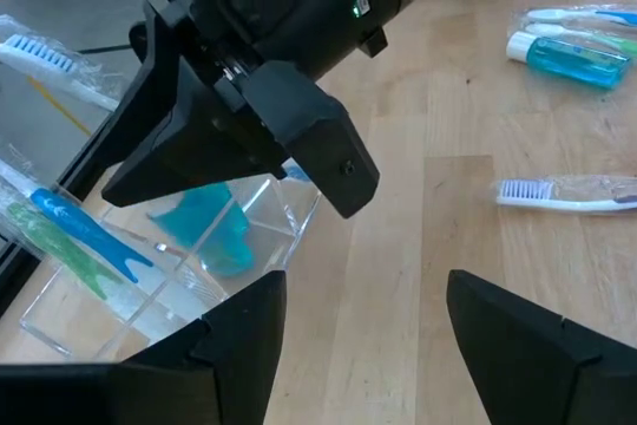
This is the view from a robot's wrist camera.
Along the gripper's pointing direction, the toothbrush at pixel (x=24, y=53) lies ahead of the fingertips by 97 millimetres.
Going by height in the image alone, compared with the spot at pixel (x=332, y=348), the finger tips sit higher.
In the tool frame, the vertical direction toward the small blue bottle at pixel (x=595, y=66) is up.
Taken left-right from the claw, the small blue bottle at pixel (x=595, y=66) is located 190 millimetres to the right.
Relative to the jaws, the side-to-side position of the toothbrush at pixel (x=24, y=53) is 155 millimetres to the left.
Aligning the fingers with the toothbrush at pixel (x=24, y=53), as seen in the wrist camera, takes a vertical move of 67 millimetres up.
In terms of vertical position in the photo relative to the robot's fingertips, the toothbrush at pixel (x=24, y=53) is further up.
